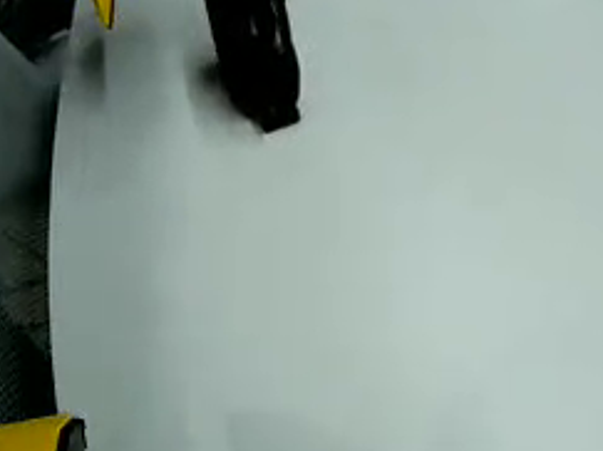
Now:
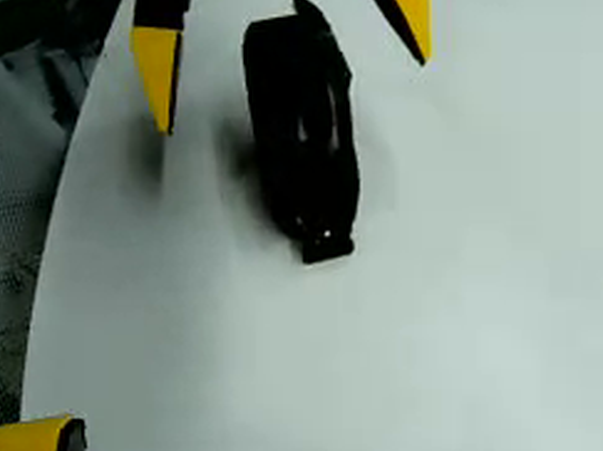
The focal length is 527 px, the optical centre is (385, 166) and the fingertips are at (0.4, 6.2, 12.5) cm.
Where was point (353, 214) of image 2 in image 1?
[297, 92]
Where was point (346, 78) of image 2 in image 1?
out of view
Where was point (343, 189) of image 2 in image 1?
[289, 74]
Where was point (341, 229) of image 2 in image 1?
[288, 104]
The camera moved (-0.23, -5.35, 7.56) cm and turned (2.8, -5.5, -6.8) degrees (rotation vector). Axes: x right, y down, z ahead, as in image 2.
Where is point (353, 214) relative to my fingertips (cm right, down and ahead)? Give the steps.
In image 1: (297, 92)
Lens distortion: small
Without the rotation = (297, 92) rotated by (-2.8, 5.5, 6.8) degrees = (356, 112)
Shift in y = 112 - 214 = -102 px
Pixels from centre = 112 - 166 = -54 px
Depth = (focal length · move down - pixels from centre · move ahead) / shift = (527 · (-5.35) - (-54) · 7.56) / (-102) = (-2819.45 - (-408.24)) / (-102) = -2411.21 / (-102) = 23.6 cm
Right of the camera = (x - centre x) · depth / focal length = (353 - 385) · 23.6 / 527 = -1.4 cm
Down from the camera = (y - centre y) · depth / focal length = (214 - 166) · 23.6 / 527 = 2.1 cm
From the fingertips = (right, down, depth) - fingertips = (-1.4, 2.1, 23.6) - (0.4, 6.2, 12.5) = (-1.8, -4.1, 11.1) cm
Between the fingers? no
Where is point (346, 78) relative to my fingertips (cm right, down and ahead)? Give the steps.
In image 1: out of view, so can't triangulate
Depth by eye ≈ 23.2 cm
Right of the camera = (x - centre x) · depth / focal length = (346 - 385) · 23.2 / 527 = -1.7 cm
Down from the camera = (y - centre y) · depth / focal length = (78 - 166) · 23.2 / 527 = -3.9 cm
From the fingertips = (right, down, depth) - fingertips = (-1.7, -3.9, 23.2) - (0.4, 6.2, 12.5) = (-2.1, -10.1, 10.7) cm
Between the fingers? no
